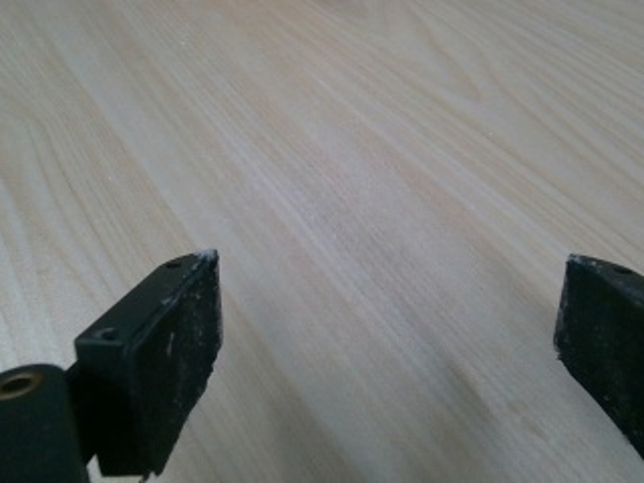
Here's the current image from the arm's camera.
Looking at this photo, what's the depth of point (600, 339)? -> 0.079 m
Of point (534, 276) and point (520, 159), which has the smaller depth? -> point (534, 276)
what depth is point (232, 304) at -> 0.136 m
